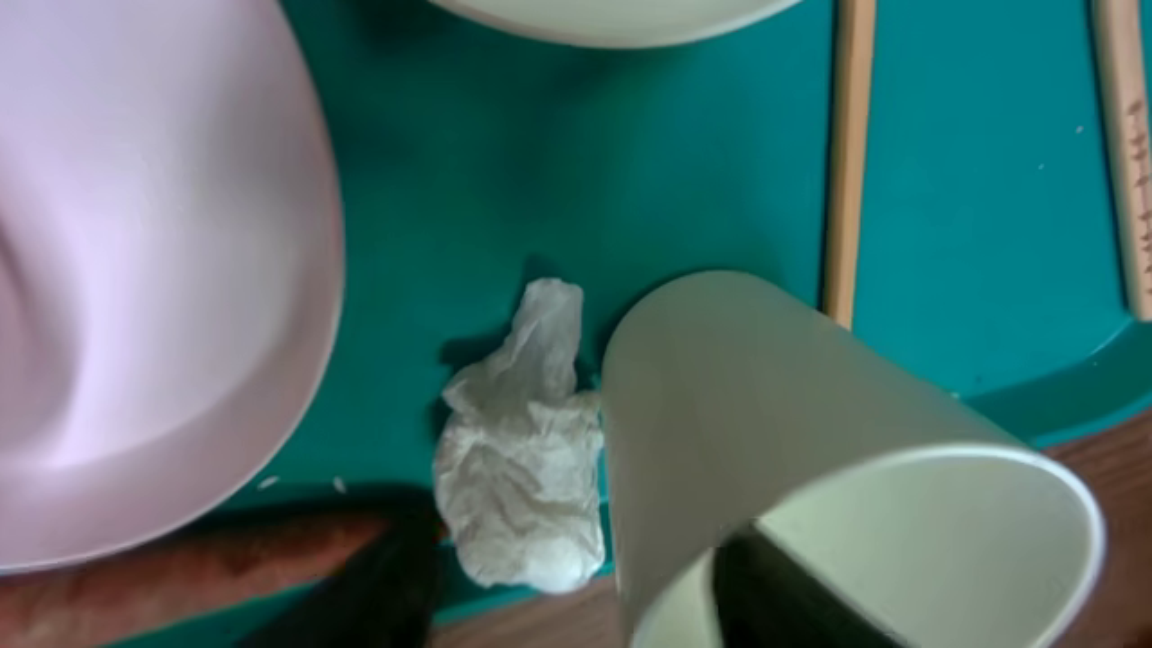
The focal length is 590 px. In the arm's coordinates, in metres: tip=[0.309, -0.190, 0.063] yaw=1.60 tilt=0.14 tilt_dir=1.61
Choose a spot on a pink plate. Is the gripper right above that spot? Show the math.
Pink plate: pixel (146, 270)
Where the gripper would land: (543, 364)
Gap right in the image ≈ -0.088 m
Gap up in the image ≈ 0.025 m
Image right, in the arm's axes = (cos(yaw), sin(yaw)) = (cos(1.60), sin(1.60)) = (-0.029, 1.000)
Image up, in the arm's axes = (-sin(yaw), cos(yaw)) = (-1.000, -0.029)
Move = gap right × image right + gap up × image up = -0.088 × (-0.029, 1.000) + 0.025 × (-1.000, -0.029) = (-0.022, -0.089) m
Goal = tip + move = (0.309, -0.190) + (-0.022, -0.089) = (0.287, -0.279) m
Distance to move = √((-0.022)² + (-0.089)²) = 0.092 m
Lined up (within 0.02 m)? 0.092 ≥ 0.02, so no
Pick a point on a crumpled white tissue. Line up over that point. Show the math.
Crumpled white tissue: pixel (524, 458)
Where the gripper would land: (543, 364)
Gap right in the image ≈ -0.006 m
Gap up in the image ≈ -0.024 m
Image right, in the arm's axes = (cos(yaw), sin(yaw)) = (cos(1.60), sin(1.60)) = (-0.029, 1.000)
Image up, in the arm's axes = (-sin(yaw), cos(yaw)) = (-1.000, -0.029)
Move = gap right × image right + gap up × image up = -0.006 × (-0.029, 1.000) + (-0.024) × (-1.000, -0.029) = (0.024, -0.005) m
Goal = tip + move = (0.309, -0.190) + (0.024, -0.005) = (0.333, -0.195) m
Distance to move = √(0.024² + (-0.005)²) = 0.025 m
Lined up before the move (within 0.02 m)? 0.025 ≥ 0.02, so no
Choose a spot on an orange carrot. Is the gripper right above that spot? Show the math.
Orange carrot: pixel (164, 576)
Where the gripper would land: (543, 364)
Gap right in the image ≈ -0.101 m
Gap up in the image ≈ -0.055 m
Image right, in the arm's axes = (cos(yaw), sin(yaw)) = (cos(1.60), sin(1.60)) = (-0.029, 1.000)
Image up, in the arm's axes = (-sin(yaw), cos(yaw)) = (-1.000, -0.029)
Move = gap right × image right + gap up × image up = -0.101 × (-0.029, 1.000) + (-0.055) × (-1.000, -0.029) = (0.058, -0.099) m
Goal = tip + move = (0.309, -0.190) + (0.058, -0.099) = (0.367, -0.289) m
Distance to move = √(0.058² + (-0.099)²) = 0.115 m
Lined up (within 0.02 m)? 0.115 ≥ 0.02, so no
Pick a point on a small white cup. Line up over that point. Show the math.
Small white cup: pixel (846, 470)
Where the gripper would land: (543, 364)
Gap right in the image ≈ 0.034 m
Gap up in the image ≈ 0.022 m, after correcting for the viewing angle (in raw pixels, the point is below the landing spot)
Image right, in the arm's axes = (cos(yaw), sin(yaw)) = (cos(1.60), sin(1.60)) = (-0.029, 1.000)
Image up, in the arm's axes = (-sin(yaw), cos(yaw)) = (-1.000, -0.029)
Move = gap right × image right + gap up × image up = 0.034 × (-0.029, 1.000) + 0.022 × (-1.000, -0.029) = (-0.023, 0.033) m
Goal = tip + move = (0.309, -0.190) + (-0.023, 0.033) = (0.286, -0.157) m
Distance to move = √((-0.023)² + 0.033²) = 0.040 m
Lined up before the move (within 0.02 m)? 0.040 ≥ 0.02, so no
